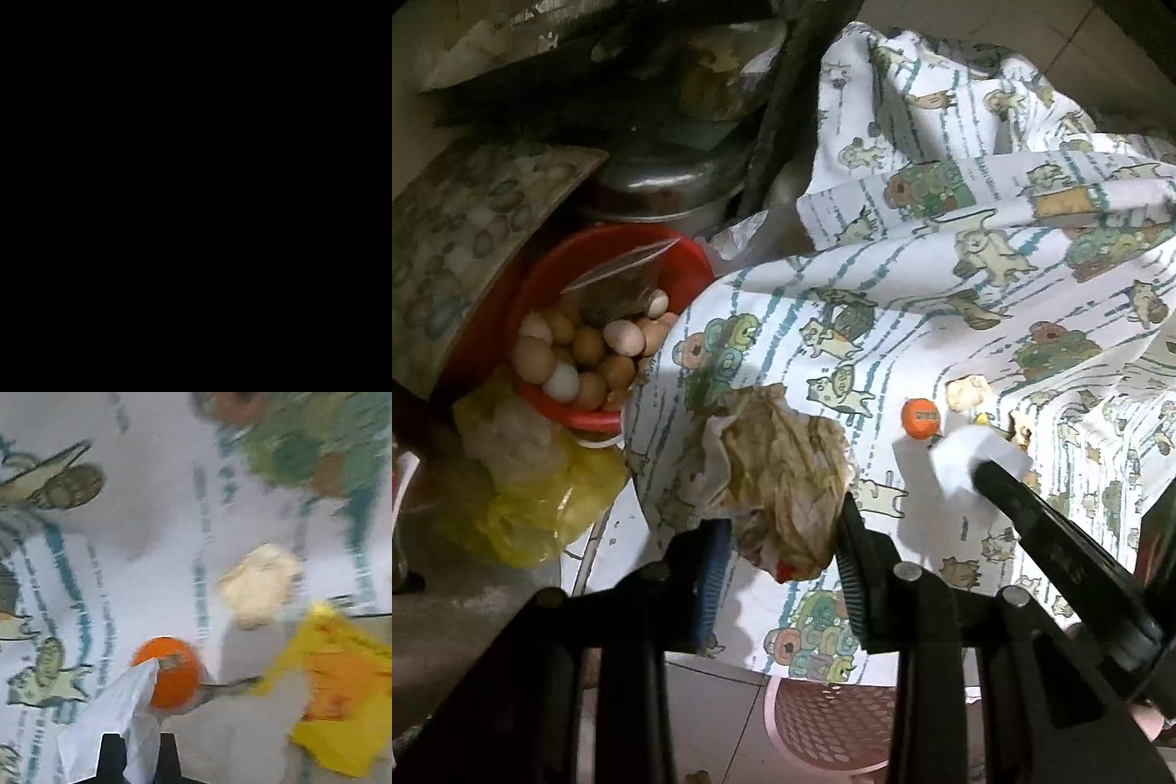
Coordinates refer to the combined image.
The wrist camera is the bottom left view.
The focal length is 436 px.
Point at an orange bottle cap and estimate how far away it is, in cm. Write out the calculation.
Position in the image: (173, 674)
Edge pixels: (153, 638), (189, 707)
Apparent span = √((189 - 153)² + (707 - 638)²) = 78 px
Real span ≈ 3.0 cm
Distance = focal length × real span / apparent span = 436 × 3.0 / 78 = 16.8 cm
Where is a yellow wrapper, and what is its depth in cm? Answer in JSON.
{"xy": [354, 703], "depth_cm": 14.1}
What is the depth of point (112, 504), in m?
0.15
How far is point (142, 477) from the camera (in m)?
0.14
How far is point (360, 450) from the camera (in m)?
0.12
